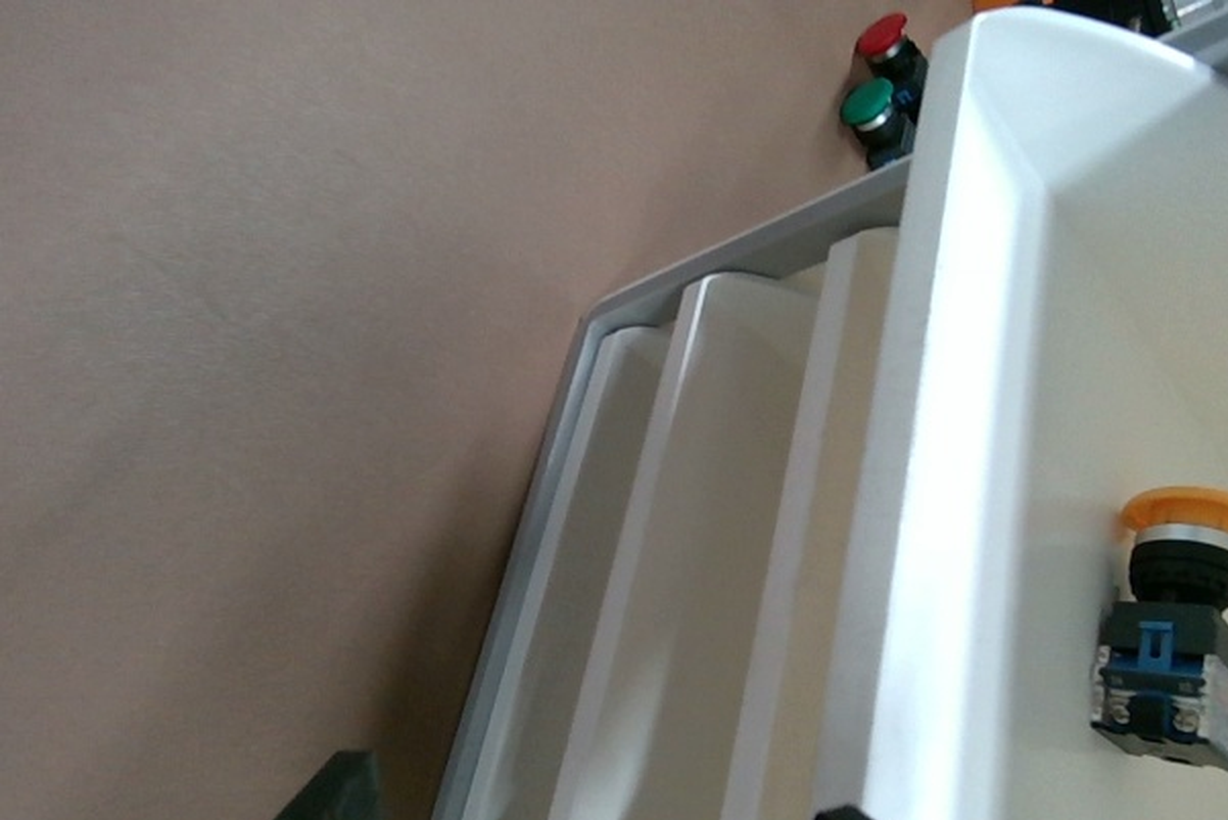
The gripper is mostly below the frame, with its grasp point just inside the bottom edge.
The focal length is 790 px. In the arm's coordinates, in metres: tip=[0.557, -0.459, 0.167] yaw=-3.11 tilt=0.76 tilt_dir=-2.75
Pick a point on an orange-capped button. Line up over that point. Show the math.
Orange-capped button: at (1184, 624)
Spot straight below the gripper: (328, 727)
Offset right in the image ≈ 0.144 m
Offset up in the image ≈ 0.032 m
Image right, in the arm's axes = (cos(yaw), sin(yaw)) = (cos(-3.11), sin(-3.11)) = (-1.000, -0.032)
Image up, in the arm's axes = (-sin(yaw), cos(yaw)) = (0.032, -1.000)
Move = offset right · image right + offset up · image up = 0.144 · (-1.000, -0.032) + 0.032 · (0.032, -1.000) = (-0.143, -0.037) m
Goal = tip + move = (0.557, -0.459) + (-0.143, -0.037) = (0.414, -0.496) m
Distance to move = √((-0.143)² + (-0.037)²) = 0.148 m
Already lined up (within 0.02 m)? 0.148 ≥ 0.02, so no
